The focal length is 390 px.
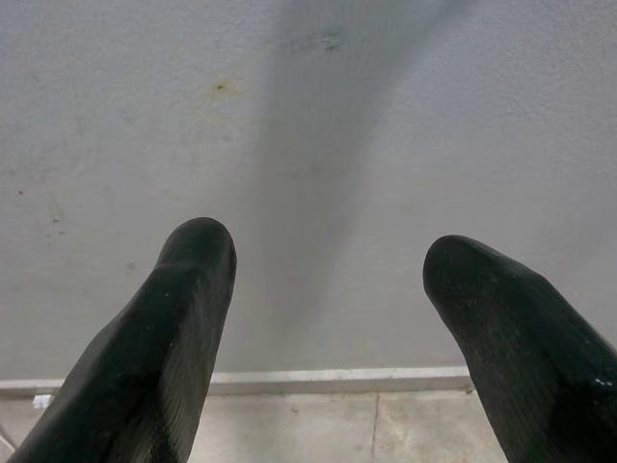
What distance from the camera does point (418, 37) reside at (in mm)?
248

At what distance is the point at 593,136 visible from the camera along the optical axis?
30.4cm

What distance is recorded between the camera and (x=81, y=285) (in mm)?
457

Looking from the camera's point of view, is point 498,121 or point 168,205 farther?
point 168,205

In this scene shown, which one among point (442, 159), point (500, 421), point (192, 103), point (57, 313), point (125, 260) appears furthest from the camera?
point (57, 313)

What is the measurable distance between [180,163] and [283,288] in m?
0.201

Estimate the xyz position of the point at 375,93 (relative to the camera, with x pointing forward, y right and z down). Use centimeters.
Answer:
(27.7, 5.1, -10.0)

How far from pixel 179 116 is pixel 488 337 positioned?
0.272m

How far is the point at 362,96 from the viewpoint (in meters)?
0.279

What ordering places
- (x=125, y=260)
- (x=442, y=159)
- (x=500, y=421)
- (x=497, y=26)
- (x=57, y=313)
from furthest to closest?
(x=57, y=313)
(x=125, y=260)
(x=442, y=159)
(x=497, y=26)
(x=500, y=421)

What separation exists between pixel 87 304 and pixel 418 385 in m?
0.561

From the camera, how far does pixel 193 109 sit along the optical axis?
0.286 metres

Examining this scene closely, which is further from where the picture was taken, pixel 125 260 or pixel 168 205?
pixel 125 260

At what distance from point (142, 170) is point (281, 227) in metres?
0.134

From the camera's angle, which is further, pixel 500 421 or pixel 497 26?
pixel 497 26

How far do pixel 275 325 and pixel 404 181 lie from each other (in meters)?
0.286

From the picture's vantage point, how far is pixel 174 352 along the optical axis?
6.1cm

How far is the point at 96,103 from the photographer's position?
0.923 feet

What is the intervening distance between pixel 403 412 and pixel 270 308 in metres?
0.396

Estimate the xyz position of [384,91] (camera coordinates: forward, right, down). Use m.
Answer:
(0.276, 0.057, -0.101)

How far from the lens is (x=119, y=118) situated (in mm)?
290

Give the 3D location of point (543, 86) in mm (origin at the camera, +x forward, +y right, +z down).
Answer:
(274, 171, -105)

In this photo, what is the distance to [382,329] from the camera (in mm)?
541
